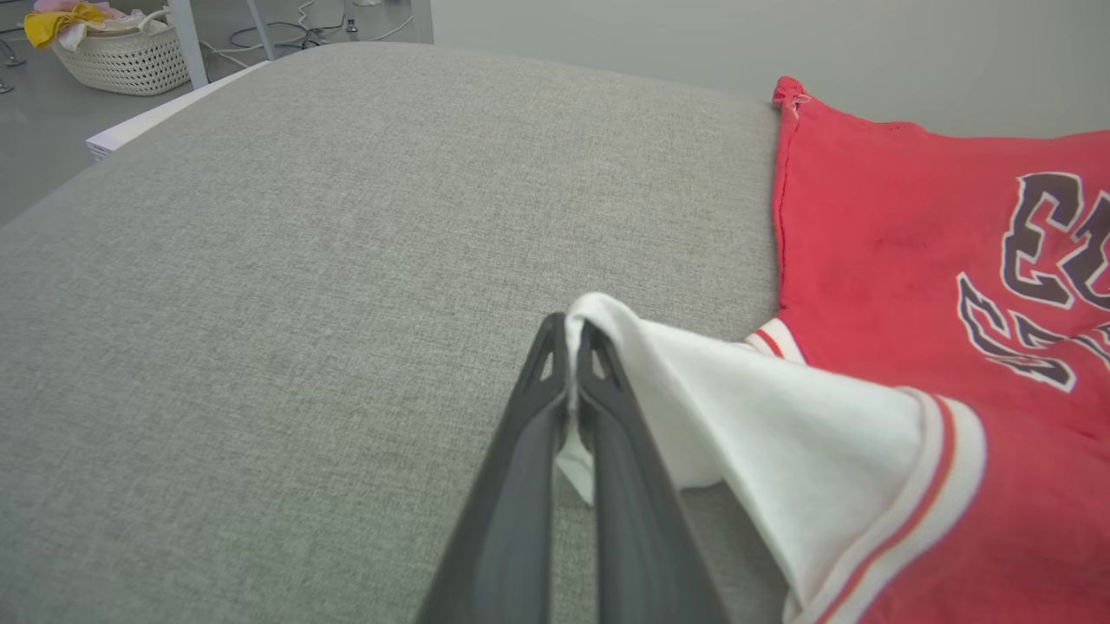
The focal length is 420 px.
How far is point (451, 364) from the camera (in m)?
0.154
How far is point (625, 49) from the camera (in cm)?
56.7
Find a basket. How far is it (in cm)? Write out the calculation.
Position in the image: (128, 61)
Endpoints: (112, 32), (129, 93)
Apparent size = √((129 - 112)² + (93 - 32)²) = 63 px
True size ≈ 13.0 cm
Distance from the camera = focal length · true size / apparent size = 420 · 13.0 / 63 = 86.7 cm
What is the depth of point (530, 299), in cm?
17.4
